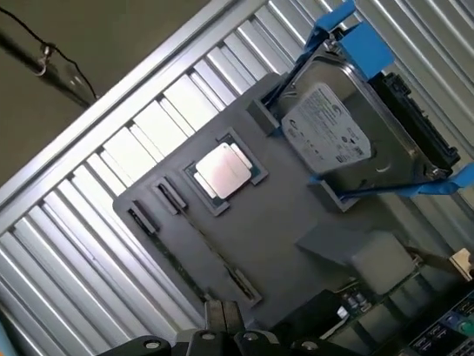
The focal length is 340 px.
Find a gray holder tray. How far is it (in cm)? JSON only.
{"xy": [292, 218], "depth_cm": 33.4}
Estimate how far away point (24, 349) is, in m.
0.347
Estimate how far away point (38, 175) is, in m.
0.343
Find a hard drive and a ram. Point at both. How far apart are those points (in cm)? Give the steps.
Hard drive: pixel (335, 131), depth ≈ 24.0 cm
Ram: pixel (210, 248), depth ≈ 33.4 cm
Gap across the image ≈ 12.4 cm
Depth gap = 33.4 − 24.0 = 9.4 cm
Total distance = √(gap across the image² + depth gap²) = √(12.4² + 9.4²) = 15.6 cm
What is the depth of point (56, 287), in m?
0.345
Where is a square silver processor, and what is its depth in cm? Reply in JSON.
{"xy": [223, 169], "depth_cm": 31.9}
